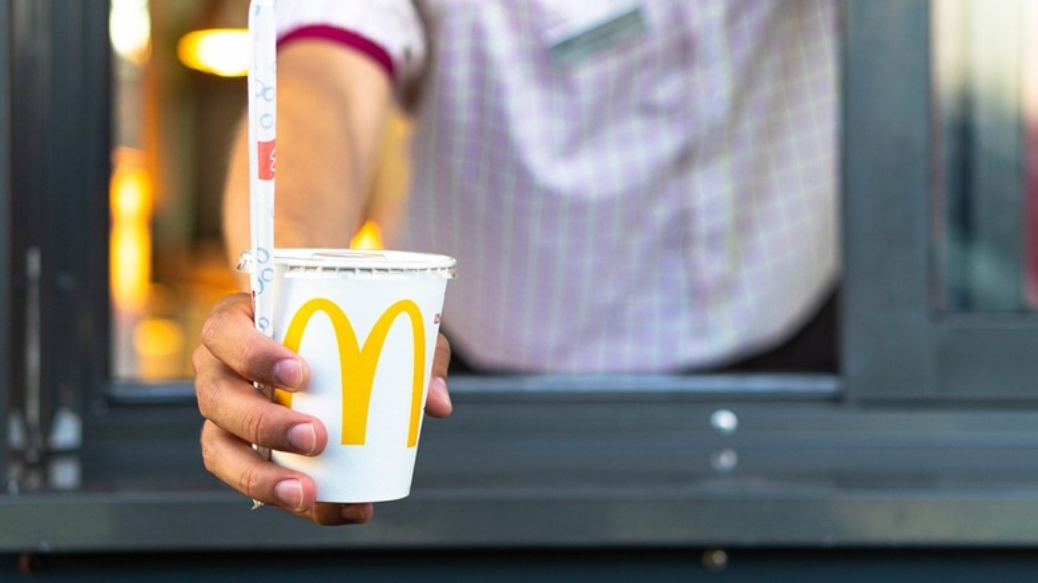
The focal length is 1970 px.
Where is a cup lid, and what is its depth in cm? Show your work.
Position in the image: (358, 262)
Edge pixels: (241, 260), (457, 262)
Size in the image = √((457 - 241)² + (262 - 260)²) = 216 px
True size ≈ 8.9 cm
Distance from the camera = focal length · true size / size in the image = 1970 · 8.9 / 216 = 81.2 cm
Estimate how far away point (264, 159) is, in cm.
79.1
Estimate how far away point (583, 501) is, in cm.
119.6
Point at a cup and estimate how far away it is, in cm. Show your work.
Position in the image: (361, 361)
Edge pixels: (358, 252), (363, 499)
Size in the image = √((363 - 358)² + (499 - 252)²) = 247 px
True size ≈ 10.3 cm
Distance from the camera = focal length · true size / size in the image = 1970 · 10.3 / 247 = 82.1 cm
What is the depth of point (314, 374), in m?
0.817
